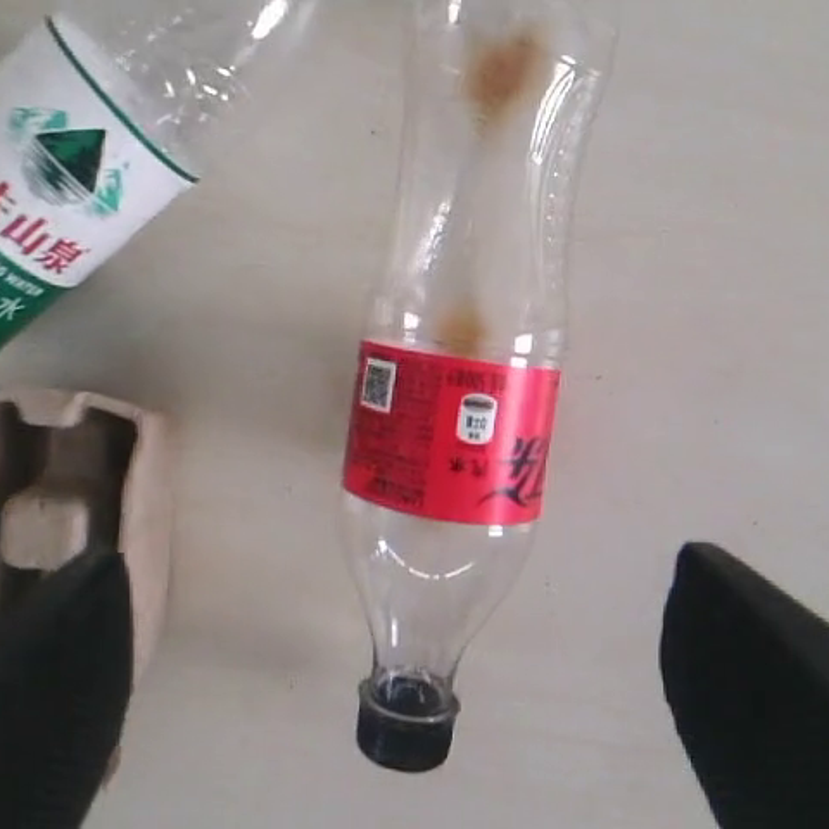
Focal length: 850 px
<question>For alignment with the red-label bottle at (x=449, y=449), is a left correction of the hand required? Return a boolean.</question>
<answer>False</answer>
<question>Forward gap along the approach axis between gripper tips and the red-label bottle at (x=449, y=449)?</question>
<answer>10.9 cm</answer>
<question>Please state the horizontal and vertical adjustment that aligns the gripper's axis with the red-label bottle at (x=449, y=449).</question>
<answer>Right: 1.5 cm, down: 2.7 cm</answer>
